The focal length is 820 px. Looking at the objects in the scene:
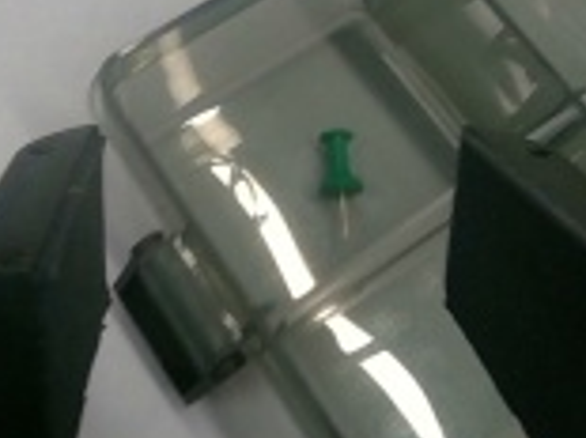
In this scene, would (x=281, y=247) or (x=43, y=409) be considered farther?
(x=281, y=247)

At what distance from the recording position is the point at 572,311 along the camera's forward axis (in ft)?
0.26

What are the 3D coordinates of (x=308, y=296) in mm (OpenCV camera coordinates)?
(2, 15, 164)

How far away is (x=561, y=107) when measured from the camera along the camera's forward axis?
0.458 ft

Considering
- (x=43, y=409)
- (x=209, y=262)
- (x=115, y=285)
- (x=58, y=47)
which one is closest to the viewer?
(x=43, y=409)

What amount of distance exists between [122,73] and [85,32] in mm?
45

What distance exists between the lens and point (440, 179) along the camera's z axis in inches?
6.85

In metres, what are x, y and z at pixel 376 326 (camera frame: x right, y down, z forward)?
(0.016, 0.021, 0.164)

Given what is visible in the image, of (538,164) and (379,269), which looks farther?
(379,269)

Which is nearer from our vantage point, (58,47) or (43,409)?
(43,409)

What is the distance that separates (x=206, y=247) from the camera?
12.3cm

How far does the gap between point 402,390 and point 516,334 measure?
0.246 ft

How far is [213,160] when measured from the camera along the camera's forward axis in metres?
0.17

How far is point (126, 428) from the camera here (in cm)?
15.4

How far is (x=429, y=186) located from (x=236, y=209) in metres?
0.04

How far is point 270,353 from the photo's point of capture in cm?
12.6

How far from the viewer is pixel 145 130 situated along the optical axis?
6.63 inches

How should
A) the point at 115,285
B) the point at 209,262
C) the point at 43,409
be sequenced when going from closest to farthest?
1. the point at 43,409
2. the point at 209,262
3. the point at 115,285

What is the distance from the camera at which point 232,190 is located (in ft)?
0.55

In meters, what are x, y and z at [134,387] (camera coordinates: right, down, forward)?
(-0.030, 0.032, 0.157)

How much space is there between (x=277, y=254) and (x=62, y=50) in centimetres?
6.4

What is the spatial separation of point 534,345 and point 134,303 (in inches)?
3.14

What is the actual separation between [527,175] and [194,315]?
0.06 m
